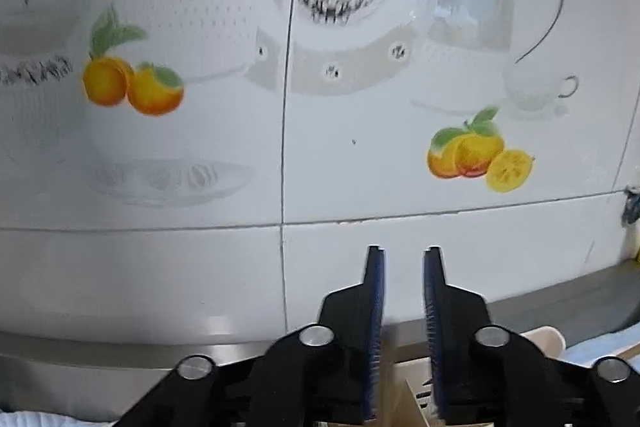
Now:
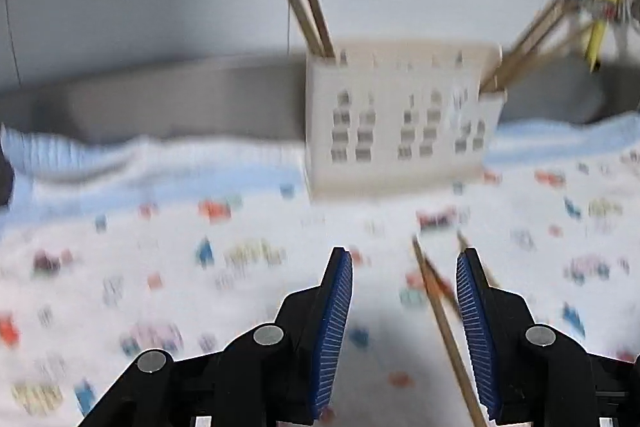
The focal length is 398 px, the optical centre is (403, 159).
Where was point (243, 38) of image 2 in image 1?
[226, 327]
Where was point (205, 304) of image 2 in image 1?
out of view
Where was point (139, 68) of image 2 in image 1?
[99, 353]
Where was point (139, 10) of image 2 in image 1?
[82, 288]
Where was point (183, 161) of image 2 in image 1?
out of view
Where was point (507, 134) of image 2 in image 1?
hidden
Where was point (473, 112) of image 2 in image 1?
out of view
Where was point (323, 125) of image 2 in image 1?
out of view
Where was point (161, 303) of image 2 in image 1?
out of view
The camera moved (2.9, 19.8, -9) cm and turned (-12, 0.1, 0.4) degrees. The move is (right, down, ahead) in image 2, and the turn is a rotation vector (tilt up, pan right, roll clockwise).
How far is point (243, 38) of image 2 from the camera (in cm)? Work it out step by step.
Match in image 1: (226, 327)
Lens distortion: too large to triangulate
Depth ~ 37.7 cm
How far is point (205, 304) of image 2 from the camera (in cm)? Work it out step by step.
Match in image 1: out of view, so can't triangulate
Depth ~ 25.5 cm
